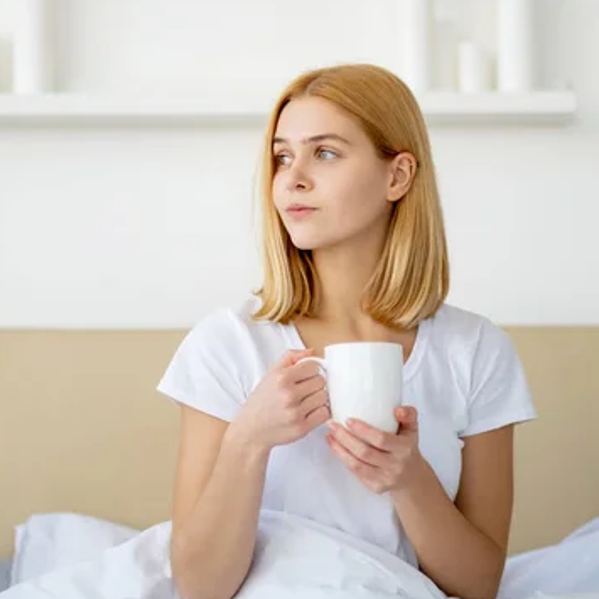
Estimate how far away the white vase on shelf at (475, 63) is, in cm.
214.6
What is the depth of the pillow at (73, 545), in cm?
191.8
